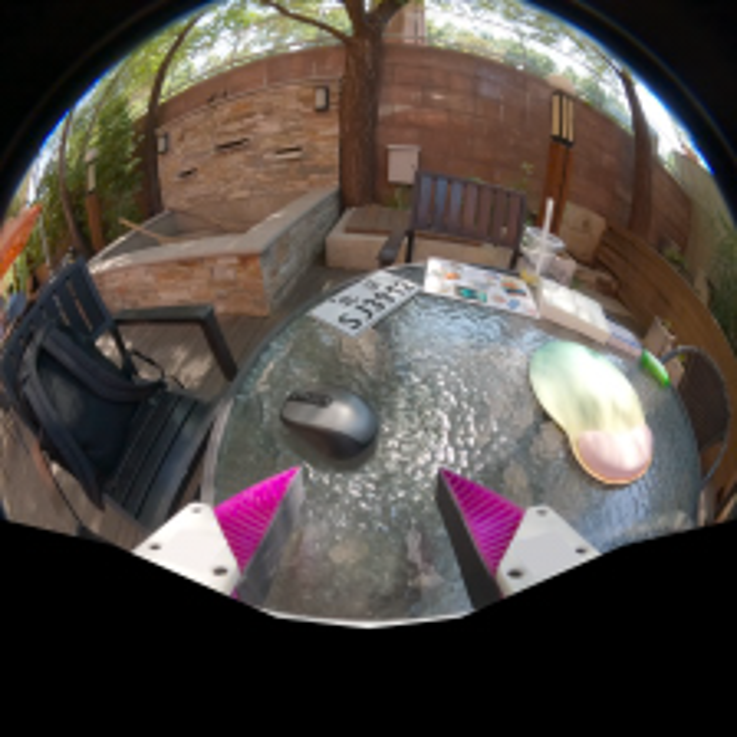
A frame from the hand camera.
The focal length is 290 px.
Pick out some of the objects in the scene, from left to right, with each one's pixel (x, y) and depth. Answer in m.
1. black computer mouse: [337, 422]; 0.233 m
2. sticker sheet: [373, 297]; 0.428 m
3. brown wooden bench: [442, 205]; 0.987 m
4. sticker sheet: [445, 278]; 0.492 m
5. clear plastic cup: [541, 248]; 0.445 m
6. white box: [554, 301]; 0.416 m

